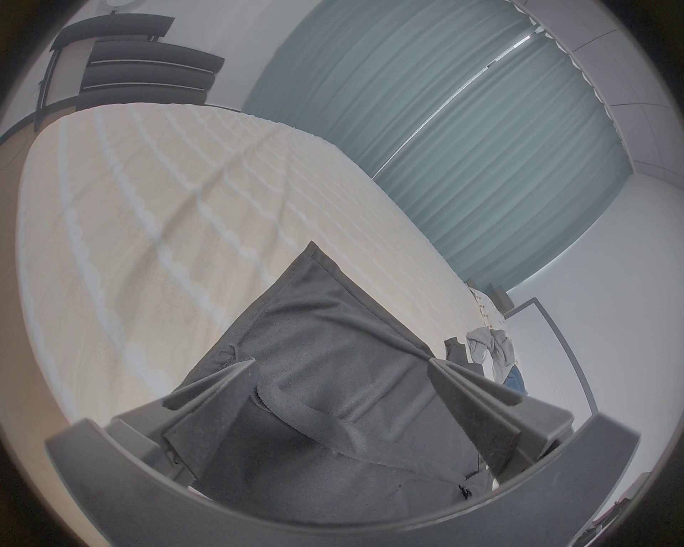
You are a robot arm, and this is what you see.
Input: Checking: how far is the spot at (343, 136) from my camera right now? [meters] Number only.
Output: 1.357
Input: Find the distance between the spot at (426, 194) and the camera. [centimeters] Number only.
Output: 136.9
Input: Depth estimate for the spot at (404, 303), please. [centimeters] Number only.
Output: 38.8
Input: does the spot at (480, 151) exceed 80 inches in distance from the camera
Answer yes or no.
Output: no
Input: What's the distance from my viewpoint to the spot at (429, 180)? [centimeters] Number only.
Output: 131.2
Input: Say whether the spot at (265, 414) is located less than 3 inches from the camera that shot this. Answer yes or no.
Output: no
